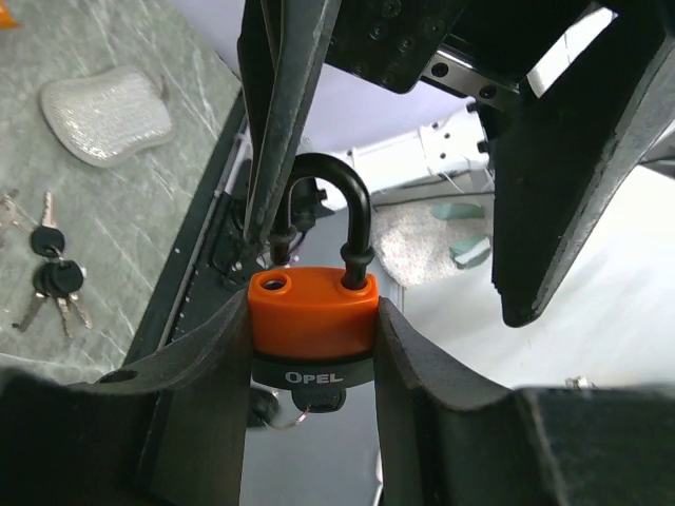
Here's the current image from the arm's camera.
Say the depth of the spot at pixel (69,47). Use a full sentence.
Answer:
Along the camera's viewing axis, the spot at pixel (69,47) is 43.3 centimeters out.
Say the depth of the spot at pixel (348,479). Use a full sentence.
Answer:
Along the camera's viewing axis, the spot at pixel (348,479) is 64.9 centimeters out.
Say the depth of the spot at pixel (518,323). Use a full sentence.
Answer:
Along the camera's viewing axis, the spot at pixel (518,323) is 11.6 centimeters out.
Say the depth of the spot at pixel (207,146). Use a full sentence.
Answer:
Along the camera's viewing axis, the spot at pixel (207,146) is 57.7 centimeters out.
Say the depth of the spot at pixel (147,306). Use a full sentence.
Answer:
Along the camera's viewing axis, the spot at pixel (147,306) is 43.4 centimeters out.
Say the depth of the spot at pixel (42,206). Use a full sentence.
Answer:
Along the camera's viewing axis, the spot at pixel (42,206) is 37.0 centimeters out.
